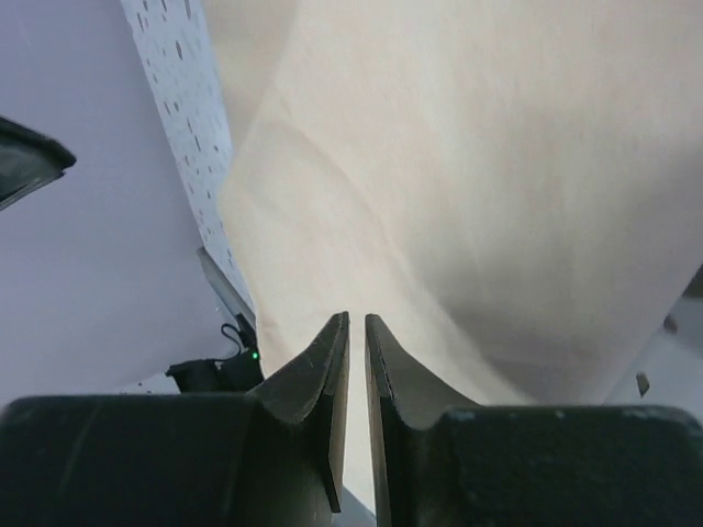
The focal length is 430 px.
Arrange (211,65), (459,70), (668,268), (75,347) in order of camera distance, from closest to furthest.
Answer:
(668,268), (459,70), (211,65), (75,347)

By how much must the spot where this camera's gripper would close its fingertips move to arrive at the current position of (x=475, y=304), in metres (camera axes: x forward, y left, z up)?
(0.036, -0.051, 0.003)

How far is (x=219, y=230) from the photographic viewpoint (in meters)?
0.604

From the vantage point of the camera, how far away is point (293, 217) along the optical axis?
0.252 metres

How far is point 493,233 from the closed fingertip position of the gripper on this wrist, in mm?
61

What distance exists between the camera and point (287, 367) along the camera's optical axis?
9.5cm

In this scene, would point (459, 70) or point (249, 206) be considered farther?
point (249, 206)

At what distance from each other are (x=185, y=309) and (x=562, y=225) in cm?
86.3

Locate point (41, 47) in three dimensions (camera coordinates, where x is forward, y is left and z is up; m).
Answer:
(0.552, 0.412, 0.288)

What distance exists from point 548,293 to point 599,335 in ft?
0.068

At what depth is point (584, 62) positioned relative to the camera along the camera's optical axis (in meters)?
0.109

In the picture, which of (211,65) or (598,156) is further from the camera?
(211,65)

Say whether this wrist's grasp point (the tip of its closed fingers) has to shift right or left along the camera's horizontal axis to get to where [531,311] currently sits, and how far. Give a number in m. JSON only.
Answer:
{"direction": "right", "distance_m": 0.065}

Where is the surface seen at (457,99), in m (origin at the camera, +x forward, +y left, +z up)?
(0.149, -0.034, 0.059)

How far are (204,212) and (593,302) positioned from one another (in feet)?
1.958

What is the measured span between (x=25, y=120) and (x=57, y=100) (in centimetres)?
4.8

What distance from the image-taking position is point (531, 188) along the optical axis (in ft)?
0.454

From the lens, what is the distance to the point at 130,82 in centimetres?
62.6

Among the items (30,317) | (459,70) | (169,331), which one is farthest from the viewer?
(169,331)

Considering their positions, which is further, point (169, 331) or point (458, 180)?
point (169, 331)

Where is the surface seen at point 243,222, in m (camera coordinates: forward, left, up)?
(0.301, 0.082, 0.034)

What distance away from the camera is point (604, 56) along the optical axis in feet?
0.342

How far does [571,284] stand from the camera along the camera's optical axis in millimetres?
140

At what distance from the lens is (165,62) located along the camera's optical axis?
47.7 centimetres

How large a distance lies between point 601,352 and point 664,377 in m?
0.019

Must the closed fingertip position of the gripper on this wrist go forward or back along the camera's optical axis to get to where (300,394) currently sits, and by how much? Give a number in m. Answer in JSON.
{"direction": "back", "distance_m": 0.071}

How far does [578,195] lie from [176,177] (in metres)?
0.728
